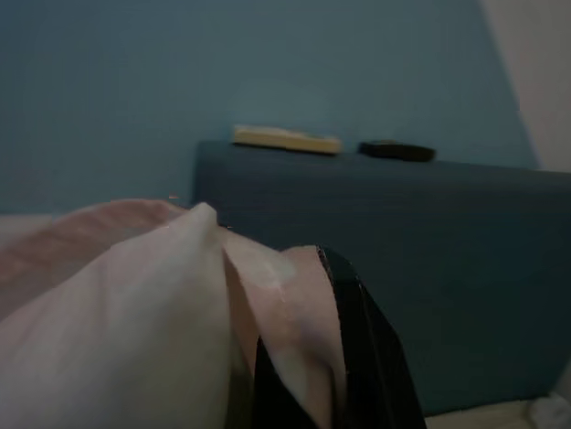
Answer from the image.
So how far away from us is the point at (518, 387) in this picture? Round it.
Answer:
0.81 metres
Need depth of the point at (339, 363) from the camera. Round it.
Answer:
0.06 metres
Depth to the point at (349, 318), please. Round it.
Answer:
0.07 metres
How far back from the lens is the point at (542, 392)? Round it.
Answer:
0.85 metres
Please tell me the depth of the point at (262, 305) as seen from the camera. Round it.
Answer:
0.07 metres
